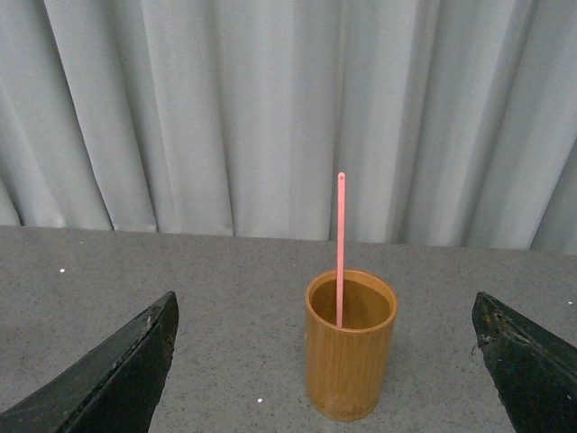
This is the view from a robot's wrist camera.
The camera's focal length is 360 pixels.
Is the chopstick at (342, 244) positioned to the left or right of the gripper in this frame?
right
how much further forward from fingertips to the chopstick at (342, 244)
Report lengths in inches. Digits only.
8.5
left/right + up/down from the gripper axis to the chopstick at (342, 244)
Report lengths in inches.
1.7 to the right, then 4.9 down
